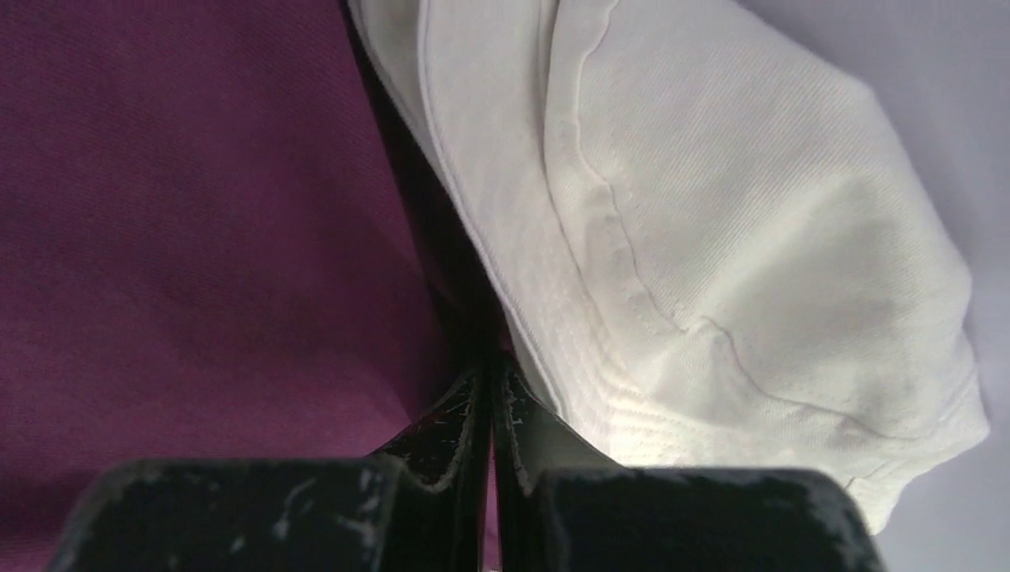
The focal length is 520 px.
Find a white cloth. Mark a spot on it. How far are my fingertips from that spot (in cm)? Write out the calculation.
Where the fingertips would meet: at (491, 360), depth ≈ 14.9 cm
White cloth: at (724, 262), depth ≈ 11.7 cm
Ahead = object depth − fingertip depth = 11.7 − 14.9 = -3.2 cm
Right of the fingertips ≈ 5.4 cm
Down from the fingertips ≈ -2.7 cm
Total distance = √(ahead² + right² + down²) = √((-3.2)² + 5.4² + (-2.7)²) = 6.8 cm
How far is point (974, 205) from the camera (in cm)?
10.2
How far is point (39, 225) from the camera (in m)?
0.095
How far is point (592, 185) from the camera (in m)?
0.125
